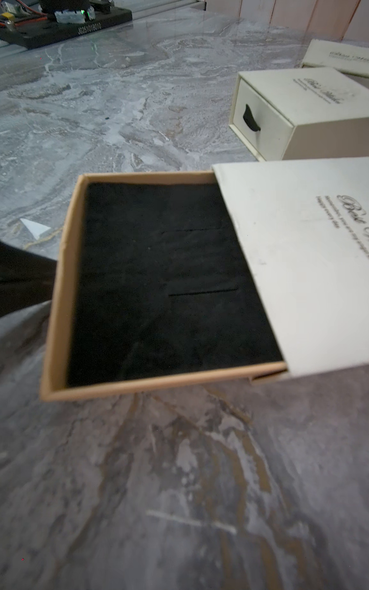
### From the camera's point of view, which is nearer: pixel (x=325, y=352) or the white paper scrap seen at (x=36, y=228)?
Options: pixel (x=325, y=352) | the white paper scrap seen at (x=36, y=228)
pixel (x=325, y=352)

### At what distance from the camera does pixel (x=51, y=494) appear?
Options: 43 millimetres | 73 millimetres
73 millimetres

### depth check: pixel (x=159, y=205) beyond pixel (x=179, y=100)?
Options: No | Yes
No

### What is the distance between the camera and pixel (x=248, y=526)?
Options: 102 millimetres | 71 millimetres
71 millimetres

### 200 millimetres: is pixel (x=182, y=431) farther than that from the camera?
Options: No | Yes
No

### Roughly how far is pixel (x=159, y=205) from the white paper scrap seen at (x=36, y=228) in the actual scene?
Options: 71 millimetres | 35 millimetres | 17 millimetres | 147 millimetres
71 millimetres

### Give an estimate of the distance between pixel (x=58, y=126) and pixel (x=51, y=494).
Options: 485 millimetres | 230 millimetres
230 millimetres

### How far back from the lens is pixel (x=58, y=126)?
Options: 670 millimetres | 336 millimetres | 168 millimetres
168 millimetres

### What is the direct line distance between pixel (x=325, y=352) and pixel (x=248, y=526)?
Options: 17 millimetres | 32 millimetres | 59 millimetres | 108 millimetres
59 millimetres

